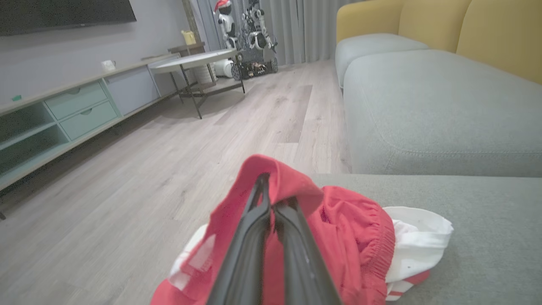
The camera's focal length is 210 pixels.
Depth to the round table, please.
1.63 m
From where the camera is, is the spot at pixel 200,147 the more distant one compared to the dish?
I don't see the dish anywhere in the frame.
